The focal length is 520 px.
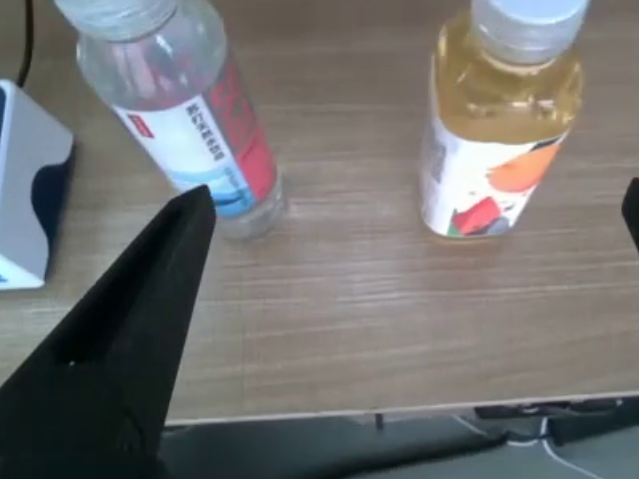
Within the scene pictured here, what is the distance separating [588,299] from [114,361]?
30.7 centimetres

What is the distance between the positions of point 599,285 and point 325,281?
176 millimetres

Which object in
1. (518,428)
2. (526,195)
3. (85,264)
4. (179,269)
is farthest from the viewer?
(518,428)

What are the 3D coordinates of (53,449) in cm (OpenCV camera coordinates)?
(-3.2, 2.6, 6.8)

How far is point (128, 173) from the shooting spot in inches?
15.08

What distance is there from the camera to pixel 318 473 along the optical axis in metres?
0.94

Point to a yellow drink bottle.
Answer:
(500, 98)

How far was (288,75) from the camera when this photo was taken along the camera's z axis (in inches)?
15.93

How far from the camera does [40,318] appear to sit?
34.9 centimetres

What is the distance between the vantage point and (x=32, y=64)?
427 millimetres

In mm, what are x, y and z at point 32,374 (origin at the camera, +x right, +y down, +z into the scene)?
(-39, 19, 77)

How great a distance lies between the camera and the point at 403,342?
321 mm

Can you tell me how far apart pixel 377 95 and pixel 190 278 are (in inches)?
12.29

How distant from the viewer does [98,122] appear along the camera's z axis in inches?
15.77

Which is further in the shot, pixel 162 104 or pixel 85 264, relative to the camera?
pixel 85 264

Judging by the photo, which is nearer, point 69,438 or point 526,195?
point 69,438

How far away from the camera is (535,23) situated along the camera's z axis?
0.585 ft

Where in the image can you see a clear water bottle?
(173, 88)

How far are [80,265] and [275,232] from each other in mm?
128
